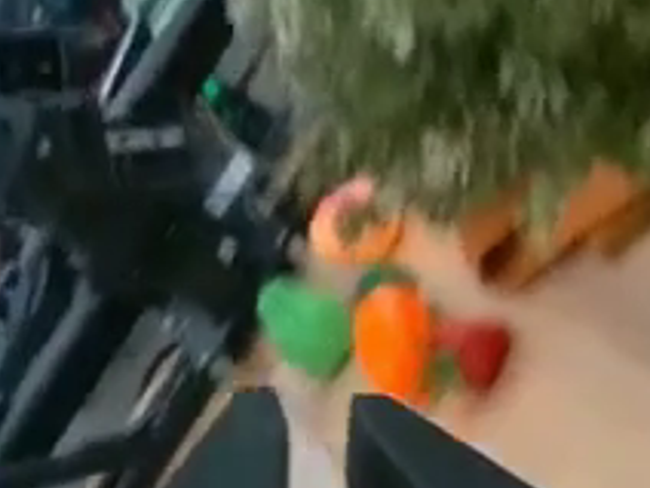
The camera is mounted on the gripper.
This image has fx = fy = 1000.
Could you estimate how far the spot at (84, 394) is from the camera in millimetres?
Its depth is about 1126 mm.
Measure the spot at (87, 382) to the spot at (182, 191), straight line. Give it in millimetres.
Around 568 mm.
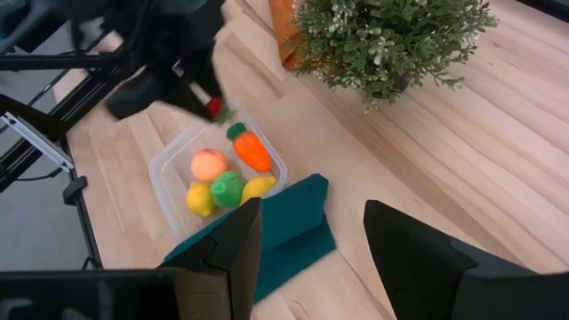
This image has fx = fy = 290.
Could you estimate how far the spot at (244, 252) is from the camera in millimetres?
Its depth is about 73 mm.
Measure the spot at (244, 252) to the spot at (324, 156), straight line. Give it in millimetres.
Around 340 mm.
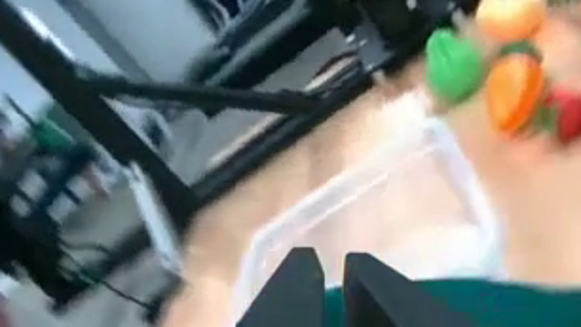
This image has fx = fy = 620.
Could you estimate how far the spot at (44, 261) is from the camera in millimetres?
Its depth is about 866 mm.
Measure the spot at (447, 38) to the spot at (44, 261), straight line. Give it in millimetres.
Around 629 mm.
